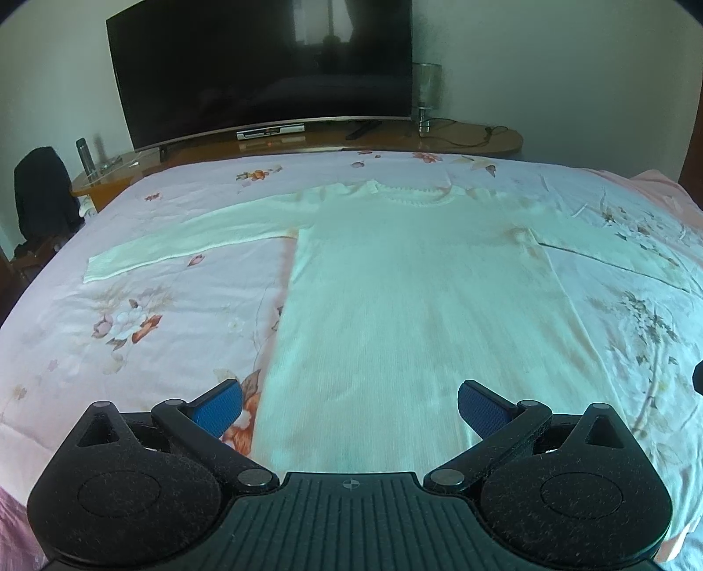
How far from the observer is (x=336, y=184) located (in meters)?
0.593

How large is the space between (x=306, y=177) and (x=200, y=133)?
837 millimetres

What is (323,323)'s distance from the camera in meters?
0.354

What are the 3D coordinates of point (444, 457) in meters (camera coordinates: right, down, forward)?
(0.077, 0.127, 0.244)

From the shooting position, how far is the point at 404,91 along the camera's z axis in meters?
0.985

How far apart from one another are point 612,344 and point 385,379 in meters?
0.298

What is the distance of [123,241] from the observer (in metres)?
0.502

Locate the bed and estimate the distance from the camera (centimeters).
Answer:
[132, 334], 34.7 centimeters

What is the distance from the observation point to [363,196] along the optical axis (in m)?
0.562

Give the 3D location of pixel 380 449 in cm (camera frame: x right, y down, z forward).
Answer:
(2.4, 12.1, 25.3)

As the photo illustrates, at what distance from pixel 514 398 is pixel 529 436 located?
23.3 cm

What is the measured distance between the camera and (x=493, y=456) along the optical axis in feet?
0.225

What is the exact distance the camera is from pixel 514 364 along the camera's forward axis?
30.5 centimetres

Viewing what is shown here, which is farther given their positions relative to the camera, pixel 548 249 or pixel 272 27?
pixel 272 27

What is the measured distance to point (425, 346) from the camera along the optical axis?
1.075 ft

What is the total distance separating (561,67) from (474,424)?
5.472 ft

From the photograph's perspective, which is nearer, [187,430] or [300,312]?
[187,430]

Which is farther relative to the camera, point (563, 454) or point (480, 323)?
point (480, 323)
